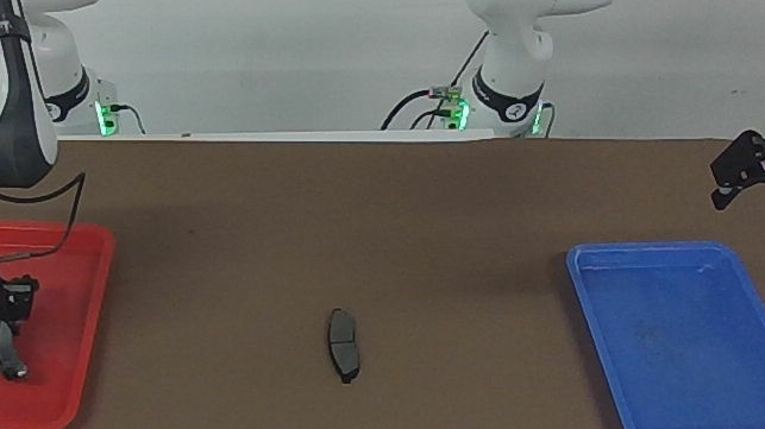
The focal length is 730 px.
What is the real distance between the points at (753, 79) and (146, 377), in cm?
187.7
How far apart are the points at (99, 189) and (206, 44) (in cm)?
78.9
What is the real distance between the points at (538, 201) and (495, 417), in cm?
39.5
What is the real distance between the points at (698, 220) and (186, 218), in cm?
81.2
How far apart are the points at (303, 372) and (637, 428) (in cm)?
43.0
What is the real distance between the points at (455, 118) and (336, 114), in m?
0.65
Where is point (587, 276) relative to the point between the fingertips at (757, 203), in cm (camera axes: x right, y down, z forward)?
-7.5, 7.8, 26.9
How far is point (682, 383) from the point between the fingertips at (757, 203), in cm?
29.1
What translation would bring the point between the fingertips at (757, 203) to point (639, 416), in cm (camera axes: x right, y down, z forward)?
-5.5, 26.1, 15.1
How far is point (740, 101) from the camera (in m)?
2.04
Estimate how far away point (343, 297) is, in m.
1.06
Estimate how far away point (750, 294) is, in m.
1.05
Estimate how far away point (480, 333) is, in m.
1.03
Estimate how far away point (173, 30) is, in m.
1.77
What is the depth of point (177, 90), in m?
1.94
